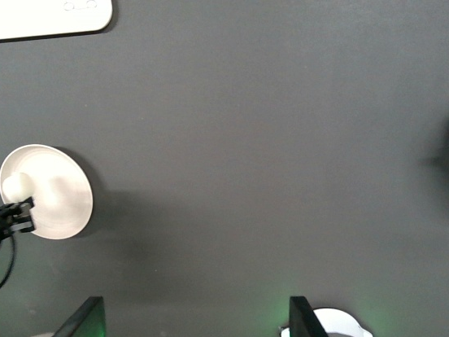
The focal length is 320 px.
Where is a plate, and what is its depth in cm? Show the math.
Location: (59, 196)
Edge pixels: (12, 152), (83, 228)
Span in pixels = sqrt((83 - 12)^2 + (228 - 152)^2) = 104 px
True span ≈ 19.9 cm
Distance from the camera = focal length * true span / span in pixels = 320 * 19.9 / 104 = 61.2 cm
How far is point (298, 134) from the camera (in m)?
0.551
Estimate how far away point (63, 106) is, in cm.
58.8
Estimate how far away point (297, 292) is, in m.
0.655
